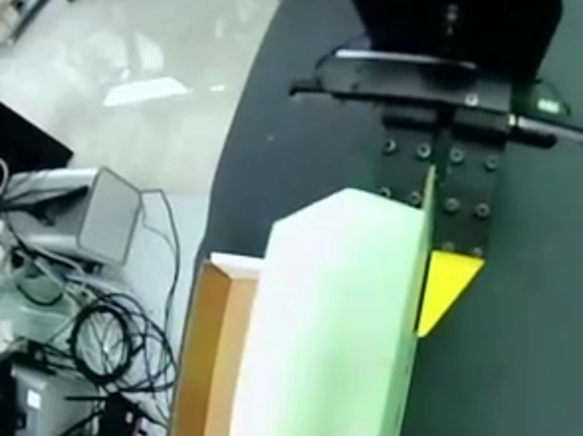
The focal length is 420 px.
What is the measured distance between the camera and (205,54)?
4.902 ft

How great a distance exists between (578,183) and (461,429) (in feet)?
0.711

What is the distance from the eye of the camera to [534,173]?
28.9 centimetres

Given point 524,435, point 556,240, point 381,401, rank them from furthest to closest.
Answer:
1. point 556,240
2. point 524,435
3. point 381,401

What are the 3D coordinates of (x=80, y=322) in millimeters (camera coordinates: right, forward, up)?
(-619, 1065, -253)

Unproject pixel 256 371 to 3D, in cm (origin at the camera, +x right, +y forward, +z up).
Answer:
(-1.1, 11.4, -4.4)

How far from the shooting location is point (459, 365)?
253 millimetres

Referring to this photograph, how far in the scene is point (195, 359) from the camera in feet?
0.895

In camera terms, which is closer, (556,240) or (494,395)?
(494,395)

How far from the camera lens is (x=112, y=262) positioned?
108.7 cm

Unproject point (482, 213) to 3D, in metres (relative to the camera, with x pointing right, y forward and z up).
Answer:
(0.071, 0.146, 0.004)

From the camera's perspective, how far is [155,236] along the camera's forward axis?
3.717 feet

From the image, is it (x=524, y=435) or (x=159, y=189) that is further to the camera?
(x=159, y=189)

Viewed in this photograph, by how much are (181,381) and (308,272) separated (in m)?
0.189

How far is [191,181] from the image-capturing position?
4.150ft

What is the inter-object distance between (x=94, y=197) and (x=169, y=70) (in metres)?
0.740

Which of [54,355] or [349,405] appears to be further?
[54,355]

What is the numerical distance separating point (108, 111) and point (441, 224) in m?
1.669

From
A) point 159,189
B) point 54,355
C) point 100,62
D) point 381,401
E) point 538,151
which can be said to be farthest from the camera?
point 100,62

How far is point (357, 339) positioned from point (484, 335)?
0.625 ft

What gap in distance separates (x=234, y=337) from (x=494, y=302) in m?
0.191

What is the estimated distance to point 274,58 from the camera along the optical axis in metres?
0.388

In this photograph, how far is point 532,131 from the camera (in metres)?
0.150
